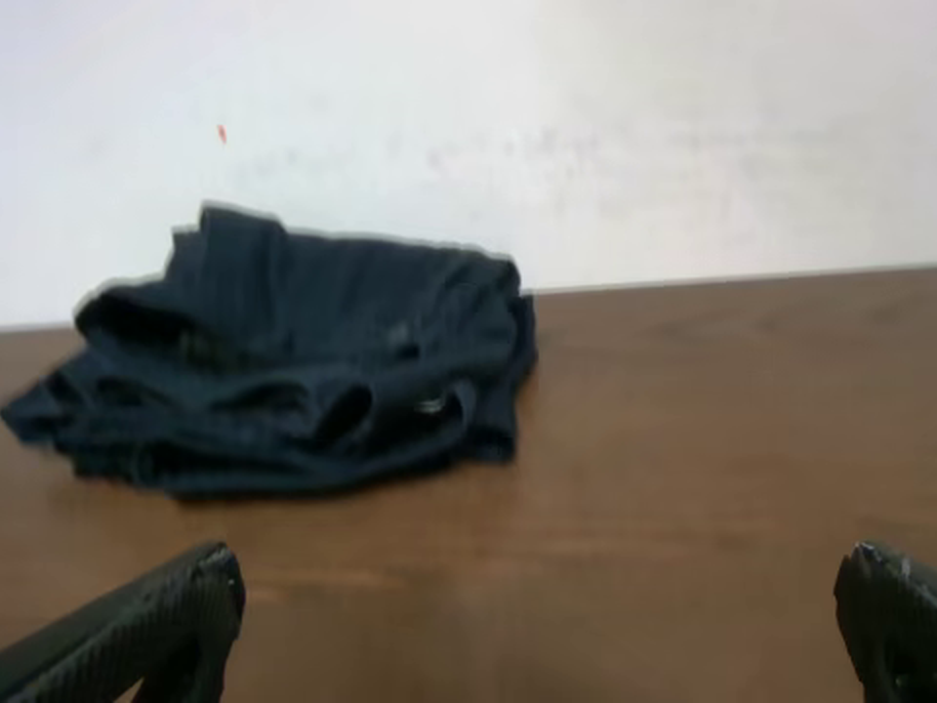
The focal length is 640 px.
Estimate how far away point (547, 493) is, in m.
0.38
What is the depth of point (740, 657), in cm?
27.6
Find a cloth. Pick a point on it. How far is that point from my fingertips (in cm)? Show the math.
Where the fingertips would meet: pixel (537, 577), depth ≈ 9.5 cm
Cloth: pixel (311, 368), depth ≈ 36.4 cm
Forward = object depth - fingertip depth = 36.4 - 9.5 = 26.9 cm
Right of the fingertips ≈ -13.3 cm
Down from the fingertips ≈ -2.5 cm
Distance = sqrt(forward^2 + right^2 + down^2) = sqrt(26.9^2 + (-13.3)^2 + (-2.5)^2) = 30.1 cm
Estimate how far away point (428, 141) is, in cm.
55.4
